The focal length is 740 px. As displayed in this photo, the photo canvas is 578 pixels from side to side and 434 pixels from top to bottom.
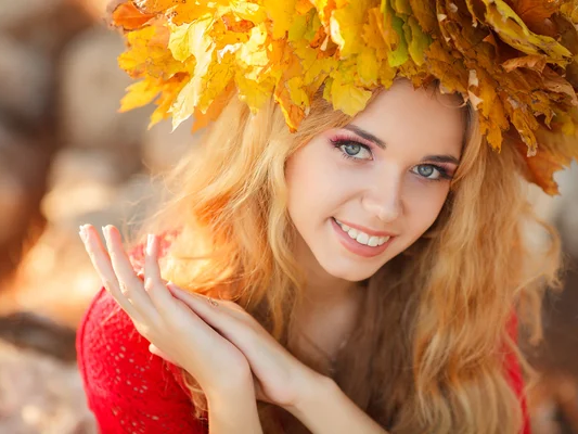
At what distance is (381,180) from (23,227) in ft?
9.73

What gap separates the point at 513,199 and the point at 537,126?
481 mm

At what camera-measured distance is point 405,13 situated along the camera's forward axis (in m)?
1.34

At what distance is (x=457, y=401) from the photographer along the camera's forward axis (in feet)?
6.69

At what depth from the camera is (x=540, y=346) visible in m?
3.47

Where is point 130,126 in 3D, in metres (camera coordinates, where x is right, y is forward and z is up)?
(-0.96, 4.47, 0.55)

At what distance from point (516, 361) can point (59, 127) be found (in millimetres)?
3375

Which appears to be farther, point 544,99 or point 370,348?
point 370,348

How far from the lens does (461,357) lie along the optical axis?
2.05 metres

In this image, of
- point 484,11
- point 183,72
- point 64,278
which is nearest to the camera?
point 484,11

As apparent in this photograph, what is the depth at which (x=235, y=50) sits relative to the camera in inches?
57.2

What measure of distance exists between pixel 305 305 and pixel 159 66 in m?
0.78

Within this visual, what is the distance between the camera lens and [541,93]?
1.48 meters

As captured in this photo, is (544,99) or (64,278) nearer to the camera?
(544,99)

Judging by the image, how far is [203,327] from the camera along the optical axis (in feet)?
5.36

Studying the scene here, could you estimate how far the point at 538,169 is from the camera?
1.81m

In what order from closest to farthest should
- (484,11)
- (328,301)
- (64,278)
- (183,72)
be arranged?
(484,11) → (183,72) → (328,301) → (64,278)

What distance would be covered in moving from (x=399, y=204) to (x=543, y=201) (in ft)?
7.44

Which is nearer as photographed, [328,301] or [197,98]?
[197,98]

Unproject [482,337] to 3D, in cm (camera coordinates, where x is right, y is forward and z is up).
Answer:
(53, 206, -33)

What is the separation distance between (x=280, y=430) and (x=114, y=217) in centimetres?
205

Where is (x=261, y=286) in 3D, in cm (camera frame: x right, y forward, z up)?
(-7, 191, -18)

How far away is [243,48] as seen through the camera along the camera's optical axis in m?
1.44
